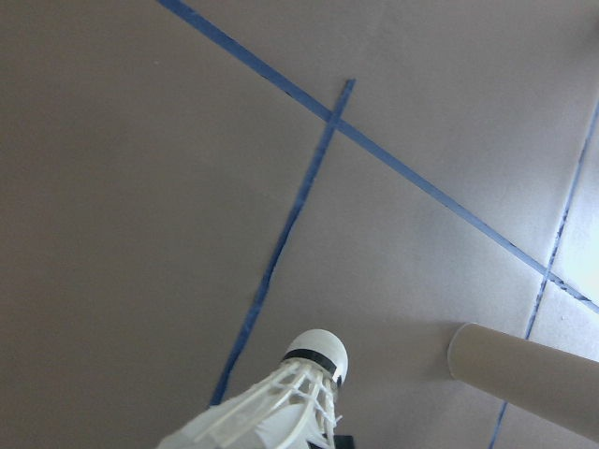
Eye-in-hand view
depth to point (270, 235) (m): 0.341
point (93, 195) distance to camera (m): 0.269
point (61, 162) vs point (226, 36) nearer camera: point (61, 162)
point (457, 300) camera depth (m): 0.476
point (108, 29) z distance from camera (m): 0.264
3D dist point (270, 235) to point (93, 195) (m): 0.129
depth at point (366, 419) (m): 0.417
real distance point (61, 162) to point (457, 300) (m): 0.397
